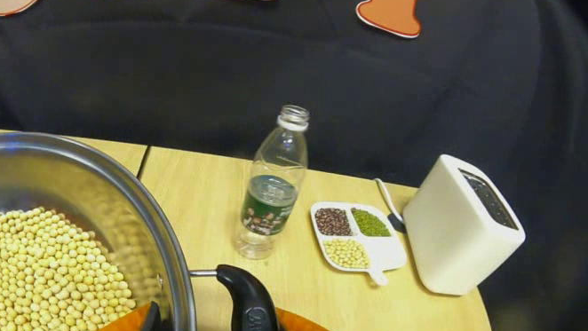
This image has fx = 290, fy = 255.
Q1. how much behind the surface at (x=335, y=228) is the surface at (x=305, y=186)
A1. 11.7 cm.

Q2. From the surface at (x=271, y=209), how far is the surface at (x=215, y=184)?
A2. 20.9 cm.

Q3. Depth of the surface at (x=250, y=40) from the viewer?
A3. 50.4 cm.

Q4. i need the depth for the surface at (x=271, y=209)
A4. 31.1 cm.

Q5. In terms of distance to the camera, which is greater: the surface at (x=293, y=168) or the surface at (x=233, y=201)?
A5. The surface at (x=233, y=201).

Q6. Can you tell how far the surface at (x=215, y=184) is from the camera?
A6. 48.6 cm.

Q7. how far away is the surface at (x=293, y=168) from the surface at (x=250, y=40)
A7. 35.5 cm.

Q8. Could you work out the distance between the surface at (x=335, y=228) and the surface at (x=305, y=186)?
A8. 14.1 cm.

